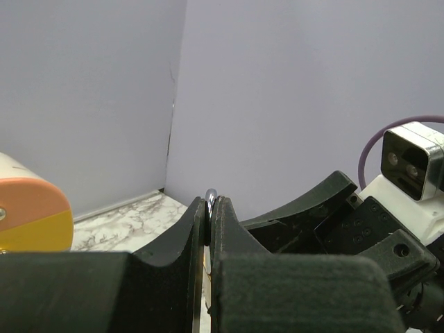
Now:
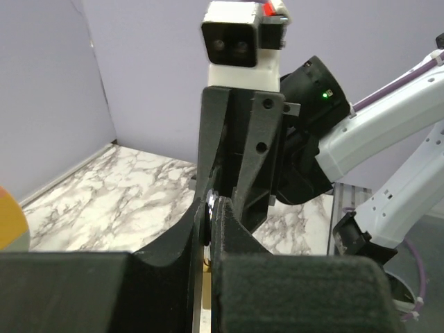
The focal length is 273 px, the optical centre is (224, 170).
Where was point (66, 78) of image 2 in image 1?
[144, 125]
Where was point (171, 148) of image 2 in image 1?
hidden
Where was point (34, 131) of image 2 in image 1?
[102, 162]
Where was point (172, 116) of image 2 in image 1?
[222, 181]
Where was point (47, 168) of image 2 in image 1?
[99, 196]
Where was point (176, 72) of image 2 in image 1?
[238, 144]
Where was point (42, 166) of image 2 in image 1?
[96, 193]
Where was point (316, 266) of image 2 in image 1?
on the gripper
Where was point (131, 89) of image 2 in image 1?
[193, 148]
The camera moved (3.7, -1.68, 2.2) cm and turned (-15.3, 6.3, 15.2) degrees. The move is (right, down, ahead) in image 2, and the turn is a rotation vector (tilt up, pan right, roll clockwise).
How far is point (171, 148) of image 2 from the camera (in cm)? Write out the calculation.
Same point in image 1: hidden, so can't triangulate
Depth ≈ 90.0 cm
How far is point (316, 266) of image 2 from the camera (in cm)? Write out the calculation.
Same point in image 1: it moves with the camera, so can't triangulate
Depth ≈ 3.2 cm
